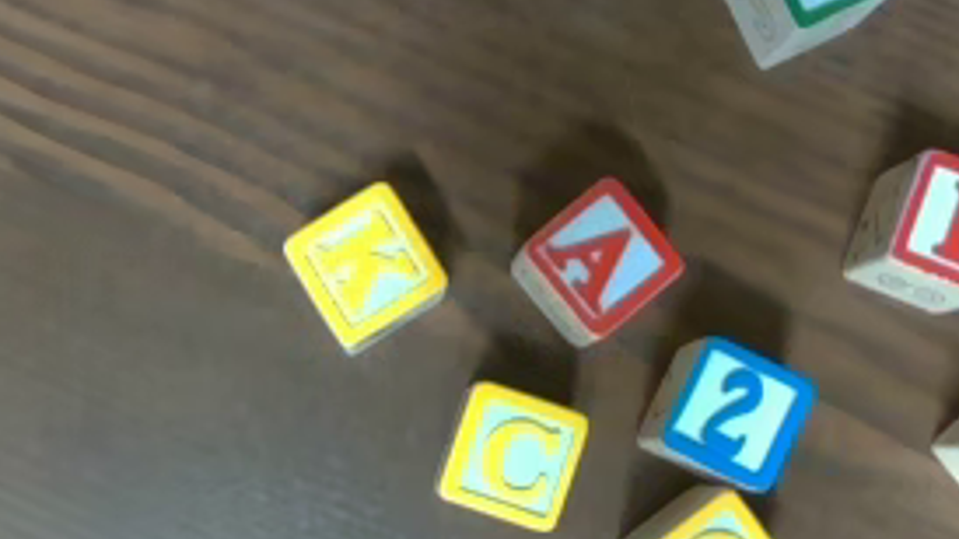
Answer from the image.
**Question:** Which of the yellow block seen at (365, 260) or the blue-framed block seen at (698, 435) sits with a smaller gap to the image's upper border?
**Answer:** the yellow block

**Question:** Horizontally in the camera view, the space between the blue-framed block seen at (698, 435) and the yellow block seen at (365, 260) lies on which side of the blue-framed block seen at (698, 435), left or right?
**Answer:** left

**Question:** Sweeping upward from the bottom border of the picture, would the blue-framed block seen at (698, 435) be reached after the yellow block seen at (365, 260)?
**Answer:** no

